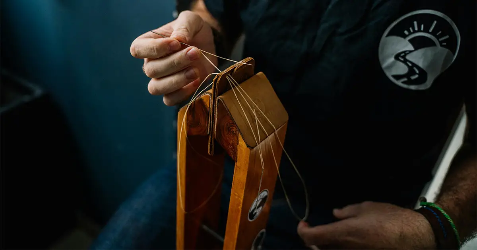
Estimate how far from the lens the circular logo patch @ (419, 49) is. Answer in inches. about 24.6 inches
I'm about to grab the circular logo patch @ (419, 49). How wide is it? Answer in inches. about 4.4 inches
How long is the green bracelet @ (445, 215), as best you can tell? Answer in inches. about 3.1 inches
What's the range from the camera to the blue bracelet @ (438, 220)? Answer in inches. about 23.8 inches
